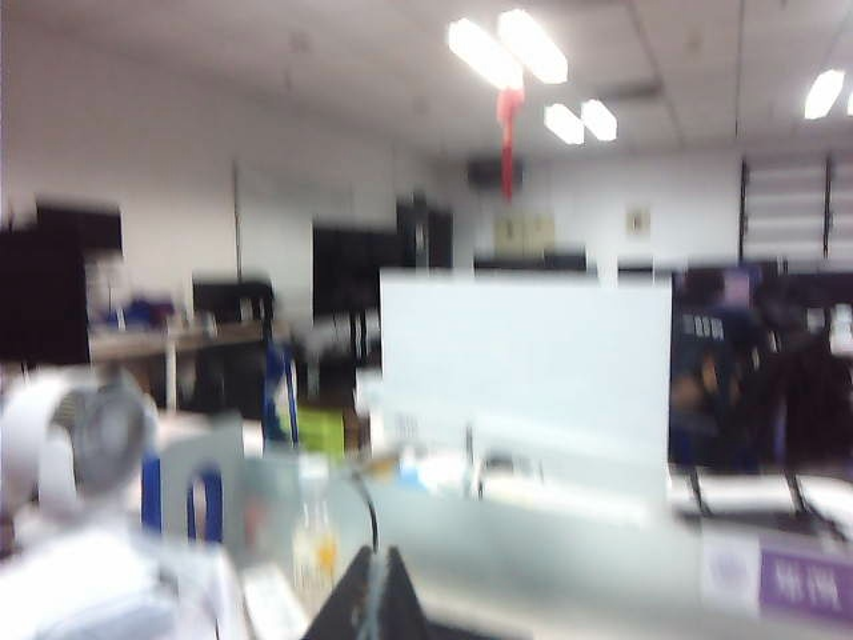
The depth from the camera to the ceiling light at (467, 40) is 411.5 cm.
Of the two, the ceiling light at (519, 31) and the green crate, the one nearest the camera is the green crate.
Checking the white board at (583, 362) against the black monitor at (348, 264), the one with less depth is the white board.
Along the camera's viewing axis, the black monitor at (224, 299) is 451.0 cm out.
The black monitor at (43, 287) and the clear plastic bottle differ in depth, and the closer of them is the clear plastic bottle.
